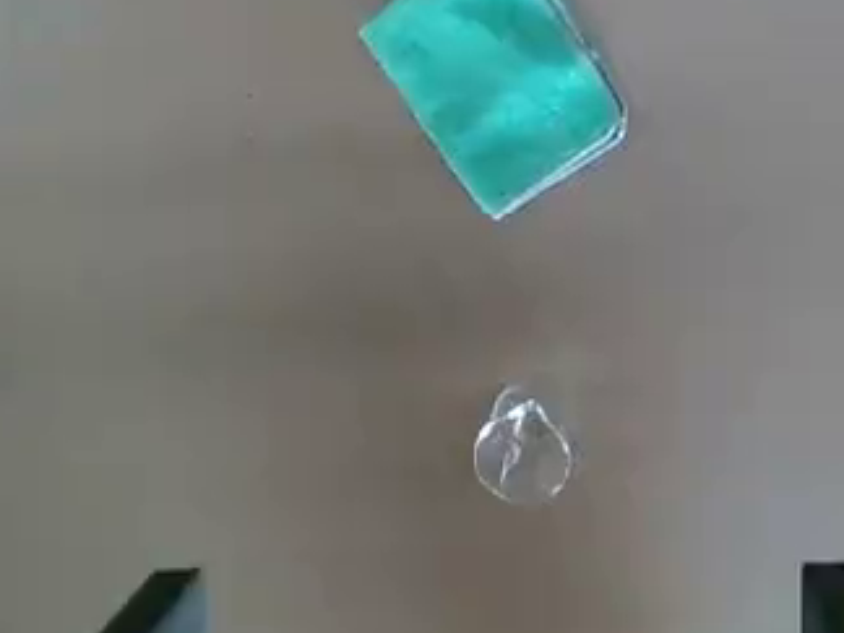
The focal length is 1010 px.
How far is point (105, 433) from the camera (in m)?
0.70
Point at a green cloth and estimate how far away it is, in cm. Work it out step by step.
Location: (498, 76)
Edge pixels: (420, 123), (578, 27)
Size in the image = √((578 - 420)² + (123 - 27)²) = 185 px
Real size ≈ 11.5 cm
Depth = focal length × real size / size in the image = 1010 × 11.5 / 185 = 62.8 cm
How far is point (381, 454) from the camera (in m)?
0.69
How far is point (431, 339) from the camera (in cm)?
67.5
